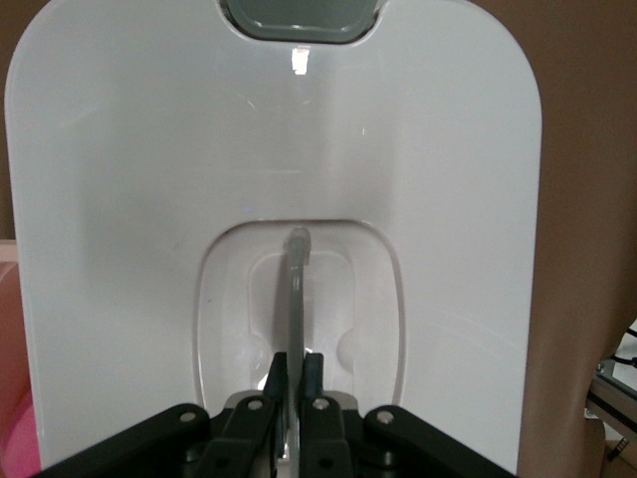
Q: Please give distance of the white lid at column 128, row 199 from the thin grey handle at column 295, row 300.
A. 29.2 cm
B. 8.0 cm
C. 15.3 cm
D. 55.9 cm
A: B. 8.0 cm
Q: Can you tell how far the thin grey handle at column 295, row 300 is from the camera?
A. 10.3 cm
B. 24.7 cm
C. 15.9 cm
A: C. 15.9 cm
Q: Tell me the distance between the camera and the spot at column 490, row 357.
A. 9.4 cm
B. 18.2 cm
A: B. 18.2 cm
